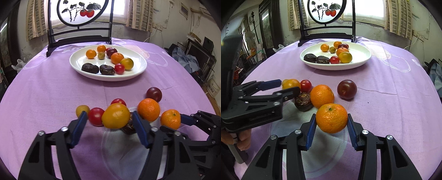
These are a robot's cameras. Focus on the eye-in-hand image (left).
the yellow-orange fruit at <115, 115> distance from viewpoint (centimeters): 11
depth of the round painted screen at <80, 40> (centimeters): 39
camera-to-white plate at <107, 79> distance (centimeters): 19
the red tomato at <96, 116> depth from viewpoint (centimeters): 13
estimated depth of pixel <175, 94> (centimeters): 21
